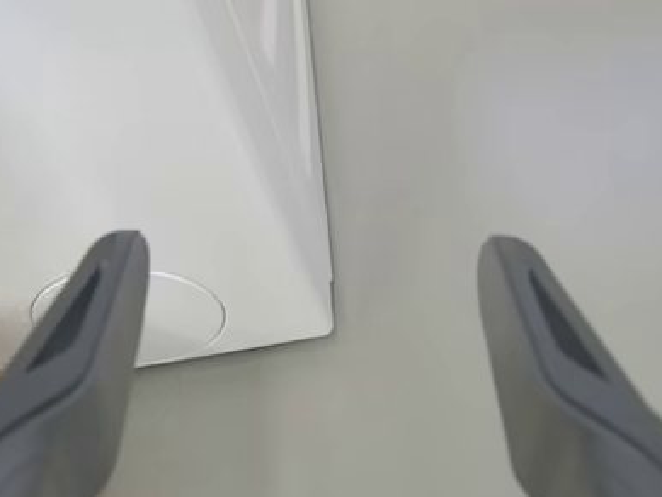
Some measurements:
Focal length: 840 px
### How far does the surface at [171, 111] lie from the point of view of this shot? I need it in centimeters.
33.7

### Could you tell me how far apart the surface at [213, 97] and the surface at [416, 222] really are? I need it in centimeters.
24.5

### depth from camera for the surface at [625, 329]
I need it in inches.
19.0

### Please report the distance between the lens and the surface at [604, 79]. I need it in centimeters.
57.7

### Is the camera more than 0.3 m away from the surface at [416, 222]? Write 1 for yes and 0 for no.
1

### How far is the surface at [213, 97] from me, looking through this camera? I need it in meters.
0.332

